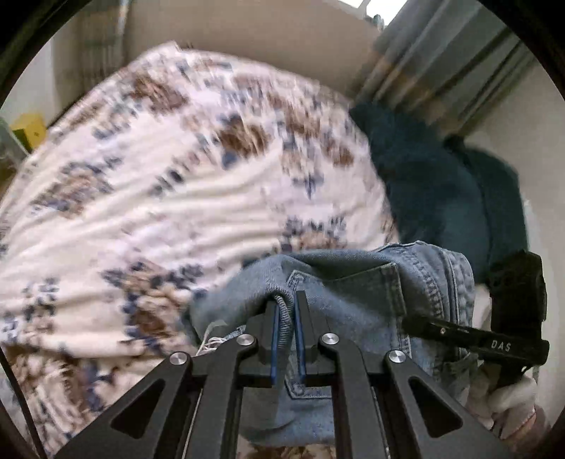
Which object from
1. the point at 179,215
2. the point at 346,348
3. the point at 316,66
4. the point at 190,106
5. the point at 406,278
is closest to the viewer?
the point at 346,348

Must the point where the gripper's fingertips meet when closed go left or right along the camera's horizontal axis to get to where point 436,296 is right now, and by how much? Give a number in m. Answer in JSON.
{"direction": "right", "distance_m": 0.148}

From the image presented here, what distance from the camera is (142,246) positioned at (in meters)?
0.312

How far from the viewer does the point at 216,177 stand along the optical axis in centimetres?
43.4

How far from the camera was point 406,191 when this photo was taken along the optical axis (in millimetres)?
569

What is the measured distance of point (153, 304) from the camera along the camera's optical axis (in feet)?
0.923

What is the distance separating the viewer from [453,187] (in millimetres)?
502

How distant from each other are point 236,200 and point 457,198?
0.621 m

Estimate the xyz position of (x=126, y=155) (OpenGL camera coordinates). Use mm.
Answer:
(-362, 192, -367)

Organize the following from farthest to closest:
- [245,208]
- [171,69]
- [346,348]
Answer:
1. [171,69]
2. [245,208]
3. [346,348]

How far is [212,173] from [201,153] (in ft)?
0.223

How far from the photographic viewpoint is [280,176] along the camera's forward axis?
50.3 cm

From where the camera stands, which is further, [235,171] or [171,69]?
[171,69]

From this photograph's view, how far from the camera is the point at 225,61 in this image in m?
0.701

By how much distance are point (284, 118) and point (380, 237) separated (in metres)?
0.468

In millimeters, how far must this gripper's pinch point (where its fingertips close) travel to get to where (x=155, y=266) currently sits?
279

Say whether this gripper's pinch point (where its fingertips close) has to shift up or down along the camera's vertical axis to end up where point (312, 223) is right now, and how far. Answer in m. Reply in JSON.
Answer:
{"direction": "up", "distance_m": 0.070}

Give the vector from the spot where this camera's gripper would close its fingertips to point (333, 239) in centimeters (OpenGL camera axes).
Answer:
(10.7, 3.4, -34.8)

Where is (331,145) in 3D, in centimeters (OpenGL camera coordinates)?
(14.6, 30.1, -63.7)

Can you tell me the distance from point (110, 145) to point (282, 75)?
77.3cm

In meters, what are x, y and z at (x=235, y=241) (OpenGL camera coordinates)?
(-0.092, -0.004, -0.389)

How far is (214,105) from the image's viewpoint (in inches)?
21.18

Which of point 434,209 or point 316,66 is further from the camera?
point 316,66

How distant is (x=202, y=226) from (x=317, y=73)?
110.1 centimetres

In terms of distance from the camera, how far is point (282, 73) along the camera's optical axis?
0.776m

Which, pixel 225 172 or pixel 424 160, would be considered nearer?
pixel 225 172

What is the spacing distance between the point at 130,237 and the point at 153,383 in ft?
1.161
